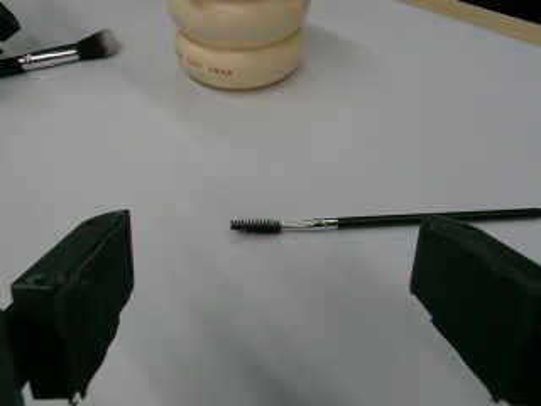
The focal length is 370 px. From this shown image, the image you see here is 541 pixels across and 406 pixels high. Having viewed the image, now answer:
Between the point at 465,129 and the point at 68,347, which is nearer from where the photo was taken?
the point at 68,347

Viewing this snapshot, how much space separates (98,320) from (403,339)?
13.6 centimetres

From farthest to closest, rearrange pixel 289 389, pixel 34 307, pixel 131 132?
pixel 131 132 → pixel 289 389 → pixel 34 307

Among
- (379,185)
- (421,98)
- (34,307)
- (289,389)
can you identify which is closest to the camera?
(34,307)

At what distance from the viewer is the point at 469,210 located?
0.211 meters

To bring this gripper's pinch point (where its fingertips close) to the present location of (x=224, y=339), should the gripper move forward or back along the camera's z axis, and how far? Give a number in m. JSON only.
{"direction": "forward", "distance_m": 0.049}

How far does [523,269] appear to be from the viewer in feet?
0.241

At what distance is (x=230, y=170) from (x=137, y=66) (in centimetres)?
14.7

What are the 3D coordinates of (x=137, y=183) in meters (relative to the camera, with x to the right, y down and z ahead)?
(-0.081, -0.012, 0.217)

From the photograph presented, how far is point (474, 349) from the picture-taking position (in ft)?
0.265

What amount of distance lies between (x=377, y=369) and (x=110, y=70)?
28.8 centimetres

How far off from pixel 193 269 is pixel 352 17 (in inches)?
11.64

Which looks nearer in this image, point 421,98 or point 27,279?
point 27,279

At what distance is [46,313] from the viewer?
0.197ft

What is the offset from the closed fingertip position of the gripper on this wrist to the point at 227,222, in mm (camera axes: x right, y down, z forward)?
(-22, 4, 89)

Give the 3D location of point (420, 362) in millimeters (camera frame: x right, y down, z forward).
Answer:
(62, 67, 160)

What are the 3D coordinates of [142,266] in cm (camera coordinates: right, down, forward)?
(-6.5, 3.2, 18.3)

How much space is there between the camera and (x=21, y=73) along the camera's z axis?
0.954 feet

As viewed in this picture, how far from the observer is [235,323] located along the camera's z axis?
16.6cm

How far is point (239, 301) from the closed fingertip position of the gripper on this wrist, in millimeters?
74

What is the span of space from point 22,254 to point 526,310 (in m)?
0.211

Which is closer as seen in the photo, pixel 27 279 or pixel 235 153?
pixel 27 279

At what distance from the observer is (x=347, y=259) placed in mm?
190

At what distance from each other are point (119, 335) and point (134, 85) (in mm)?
199

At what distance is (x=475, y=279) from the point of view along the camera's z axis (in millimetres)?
80

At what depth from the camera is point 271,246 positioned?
193 millimetres

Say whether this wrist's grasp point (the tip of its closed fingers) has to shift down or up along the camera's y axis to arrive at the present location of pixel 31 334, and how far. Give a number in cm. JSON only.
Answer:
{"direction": "down", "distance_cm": 1.7}
